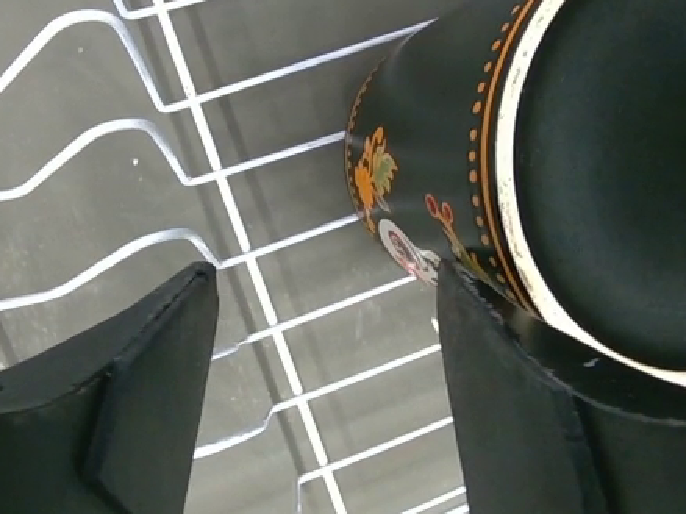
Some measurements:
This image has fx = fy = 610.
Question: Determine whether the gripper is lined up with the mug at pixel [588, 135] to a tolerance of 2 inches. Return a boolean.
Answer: False

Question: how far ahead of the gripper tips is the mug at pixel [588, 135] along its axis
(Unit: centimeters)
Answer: 0.9

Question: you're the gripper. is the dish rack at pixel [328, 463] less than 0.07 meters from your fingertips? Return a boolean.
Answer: False

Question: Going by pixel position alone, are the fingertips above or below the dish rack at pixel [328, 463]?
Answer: Above

